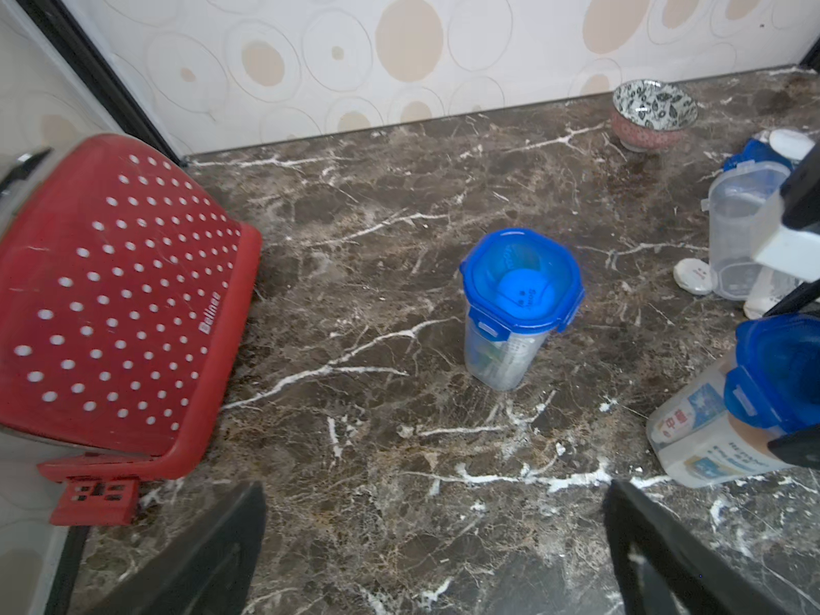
Q: Does the TCP fall short of the toiletry kit near [691, 426] after 60 mm along its heading?
[a] No [b] Yes
A: [b] Yes
Q: Please say whether the toiletry kit near [691, 426] lies to the right of the robot's hand.
[a] No [b] Yes
A: [b] Yes
